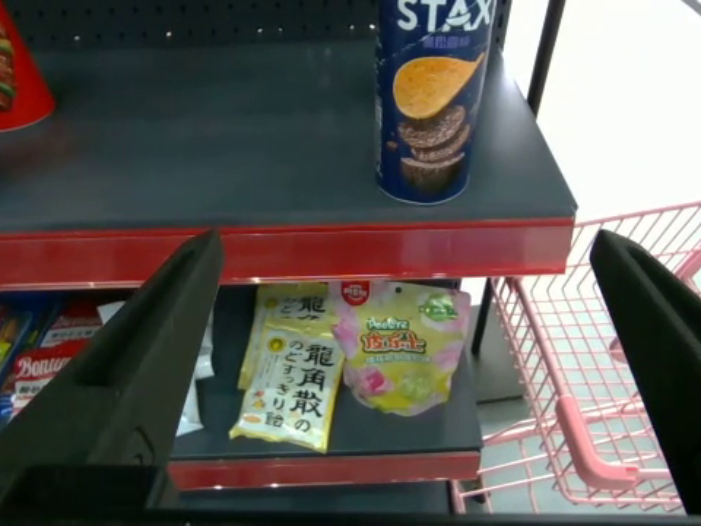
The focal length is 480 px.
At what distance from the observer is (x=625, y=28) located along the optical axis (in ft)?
8.994

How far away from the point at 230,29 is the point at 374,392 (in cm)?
46.7

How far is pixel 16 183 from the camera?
369 mm

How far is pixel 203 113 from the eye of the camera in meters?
0.430

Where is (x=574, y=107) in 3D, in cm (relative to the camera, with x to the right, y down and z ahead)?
(105.0, -72.8, 222.6)

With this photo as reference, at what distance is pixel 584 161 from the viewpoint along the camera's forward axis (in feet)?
6.400

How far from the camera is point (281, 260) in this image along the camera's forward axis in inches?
12.86

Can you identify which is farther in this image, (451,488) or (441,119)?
(451,488)

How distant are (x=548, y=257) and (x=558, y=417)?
198 millimetres

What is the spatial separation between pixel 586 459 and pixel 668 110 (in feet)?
7.686

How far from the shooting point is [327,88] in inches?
17.78

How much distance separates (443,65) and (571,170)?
1.884 meters

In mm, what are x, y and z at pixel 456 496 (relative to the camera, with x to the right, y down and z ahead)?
(209, 458, 944)

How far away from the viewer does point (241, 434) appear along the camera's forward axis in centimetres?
65.0

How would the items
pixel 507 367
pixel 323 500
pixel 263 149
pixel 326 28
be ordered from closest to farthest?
pixel 263 149
pixel 326 28
pixel 323 500
pixel 507 367

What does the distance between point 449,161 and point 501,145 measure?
0.091m

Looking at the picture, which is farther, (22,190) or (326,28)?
(326,28)

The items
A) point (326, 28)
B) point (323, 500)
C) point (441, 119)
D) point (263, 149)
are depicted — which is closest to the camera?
point (441, 119)

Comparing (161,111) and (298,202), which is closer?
(298,202)

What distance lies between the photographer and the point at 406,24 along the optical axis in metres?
0.237

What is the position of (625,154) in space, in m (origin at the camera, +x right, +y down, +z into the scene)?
(1.145, -0.452, 1.970)

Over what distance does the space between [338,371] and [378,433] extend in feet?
0.333

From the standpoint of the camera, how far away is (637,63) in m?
2.470
